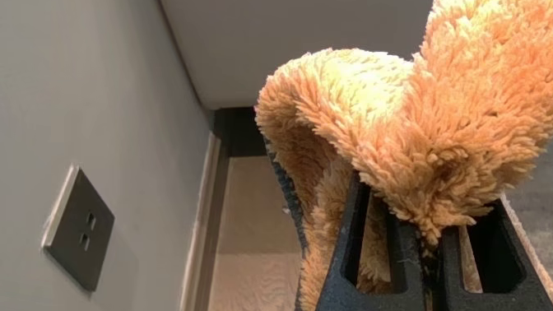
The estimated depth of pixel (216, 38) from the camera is 79 centimeters.
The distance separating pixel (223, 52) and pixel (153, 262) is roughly 31 centimeters.
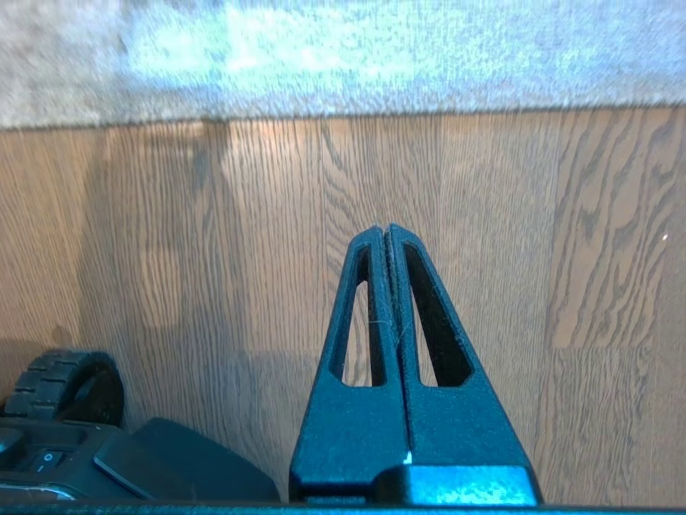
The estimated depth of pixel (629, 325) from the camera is 53 centimeters.
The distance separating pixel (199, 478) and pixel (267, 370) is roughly 14 centimeters.
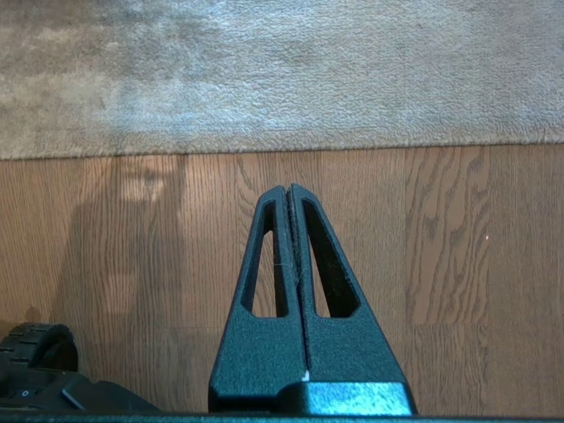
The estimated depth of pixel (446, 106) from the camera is 57 centimeters.
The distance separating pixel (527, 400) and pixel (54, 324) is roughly 72 centimeters.
